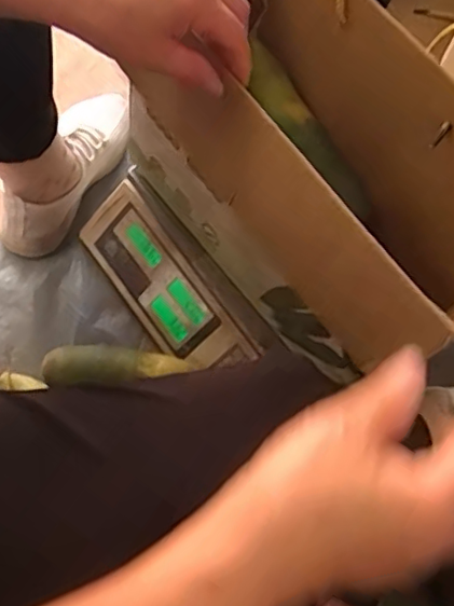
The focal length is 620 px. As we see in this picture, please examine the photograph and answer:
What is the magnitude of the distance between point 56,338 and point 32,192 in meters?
0.168

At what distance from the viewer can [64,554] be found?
0.339 m

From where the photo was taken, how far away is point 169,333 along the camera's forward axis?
72.4cm

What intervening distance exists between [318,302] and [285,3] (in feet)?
0.922

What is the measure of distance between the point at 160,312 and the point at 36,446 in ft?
1.255

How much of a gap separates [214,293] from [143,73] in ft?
0.866

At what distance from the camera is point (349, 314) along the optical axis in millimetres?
439

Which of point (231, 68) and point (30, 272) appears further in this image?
point (30, 272)

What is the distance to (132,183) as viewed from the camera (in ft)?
2.322

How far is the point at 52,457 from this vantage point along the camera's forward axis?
349 mm

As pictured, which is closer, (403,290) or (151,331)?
(403,290)

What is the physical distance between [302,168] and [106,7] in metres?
0.157

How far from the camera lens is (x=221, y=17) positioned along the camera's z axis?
379mm

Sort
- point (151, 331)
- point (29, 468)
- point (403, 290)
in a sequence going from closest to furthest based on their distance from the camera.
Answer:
point (29, 468), point (403, 290), point (151, 331)

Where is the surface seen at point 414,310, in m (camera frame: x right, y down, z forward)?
(0.117, 0.004, 0.392)

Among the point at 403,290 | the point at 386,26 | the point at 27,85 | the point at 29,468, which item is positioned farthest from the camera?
the point at 27,85

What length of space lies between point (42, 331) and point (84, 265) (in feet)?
0.317

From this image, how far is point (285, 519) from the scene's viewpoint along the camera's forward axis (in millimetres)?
236

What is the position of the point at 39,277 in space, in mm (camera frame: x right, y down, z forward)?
(-226, -32, 749)

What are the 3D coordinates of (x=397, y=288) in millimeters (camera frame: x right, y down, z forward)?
(107, -10, 395)

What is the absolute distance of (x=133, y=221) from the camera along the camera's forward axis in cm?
72.2

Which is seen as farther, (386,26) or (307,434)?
(386,26)

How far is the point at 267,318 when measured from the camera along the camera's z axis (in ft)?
2.088
